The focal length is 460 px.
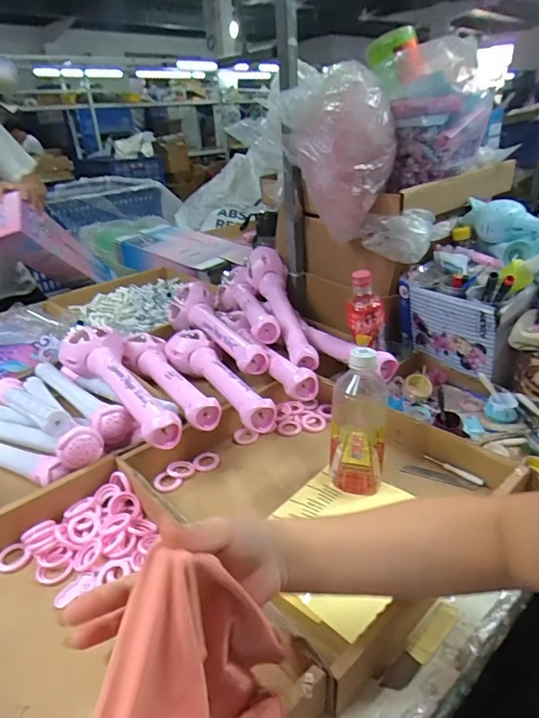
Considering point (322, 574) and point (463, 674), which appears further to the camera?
point (463, 674)

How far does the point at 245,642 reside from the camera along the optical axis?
12.69 inches

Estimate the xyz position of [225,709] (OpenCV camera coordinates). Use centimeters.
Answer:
(-3.1, 24.6, 32.4)

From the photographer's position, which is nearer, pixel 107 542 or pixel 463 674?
pixel 463 674

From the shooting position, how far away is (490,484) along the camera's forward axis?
58.1 cm

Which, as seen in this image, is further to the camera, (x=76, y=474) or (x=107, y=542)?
(x=76, y=474)

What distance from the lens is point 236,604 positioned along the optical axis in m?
0.300

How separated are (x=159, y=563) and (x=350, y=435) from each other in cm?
32.3

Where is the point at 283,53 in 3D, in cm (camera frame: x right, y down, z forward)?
(2.4, -51.7, 78.0)

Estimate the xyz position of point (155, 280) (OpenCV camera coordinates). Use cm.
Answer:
(-32.4, -22.2, 130.9)

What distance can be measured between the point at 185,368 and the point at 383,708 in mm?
580

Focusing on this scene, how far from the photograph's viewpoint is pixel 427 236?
0.736 metres

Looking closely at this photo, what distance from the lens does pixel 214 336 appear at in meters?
0.832

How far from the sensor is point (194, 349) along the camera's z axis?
82.8 cm

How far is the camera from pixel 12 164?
49.00 inches

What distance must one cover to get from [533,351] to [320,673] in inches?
21.13

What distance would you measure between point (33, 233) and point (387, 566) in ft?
3.524

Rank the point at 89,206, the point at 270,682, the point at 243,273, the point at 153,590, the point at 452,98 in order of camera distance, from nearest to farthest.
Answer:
the point at 153,590
the point at 270,682
the point at 452,98
the point at 243,273
the point at 89,206

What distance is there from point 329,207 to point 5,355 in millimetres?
623

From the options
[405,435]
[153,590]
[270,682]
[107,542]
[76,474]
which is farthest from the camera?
[405,435]

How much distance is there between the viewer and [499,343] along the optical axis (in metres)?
0.700

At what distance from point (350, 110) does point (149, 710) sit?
74.1 centimetres

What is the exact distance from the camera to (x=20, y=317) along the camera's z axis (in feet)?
3.353
